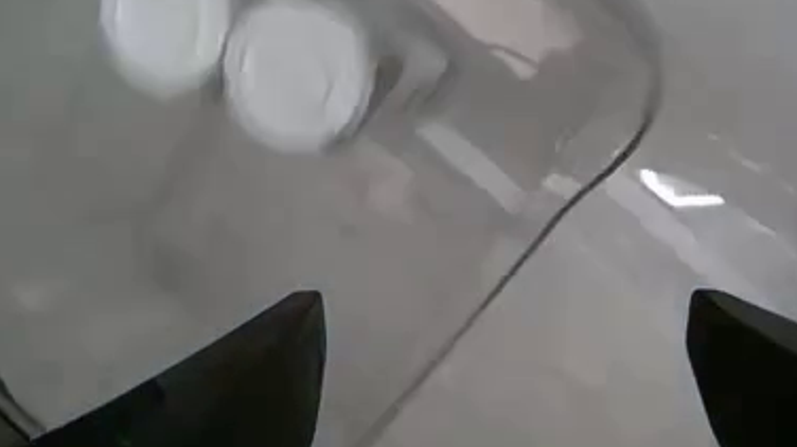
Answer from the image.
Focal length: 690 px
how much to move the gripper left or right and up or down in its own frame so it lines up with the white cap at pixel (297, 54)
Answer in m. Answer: To line the gripper up with the white cap at pixel (297, 54) in its own frame, it should move 0.055 m to the left and 0.025 m up.
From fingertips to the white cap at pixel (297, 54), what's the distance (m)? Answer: Around 0.128 m to the white cap at pixel (297, 54).
